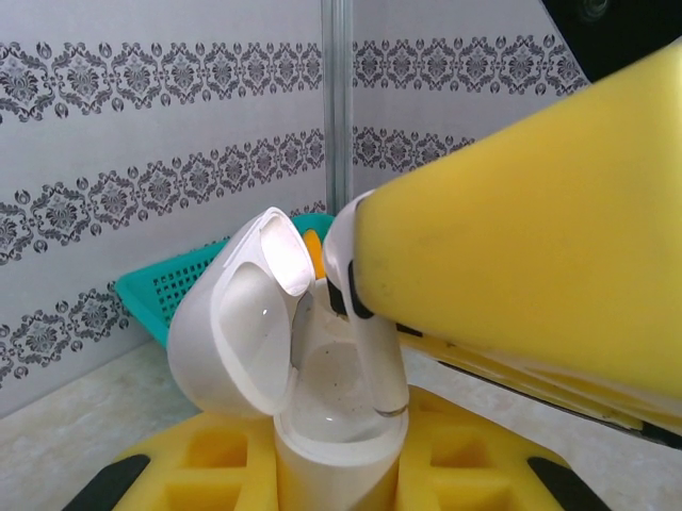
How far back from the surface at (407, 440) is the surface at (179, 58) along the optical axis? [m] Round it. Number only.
0.45
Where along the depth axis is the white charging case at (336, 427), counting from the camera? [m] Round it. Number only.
0.07
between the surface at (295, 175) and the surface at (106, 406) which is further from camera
surface at (295, 175)
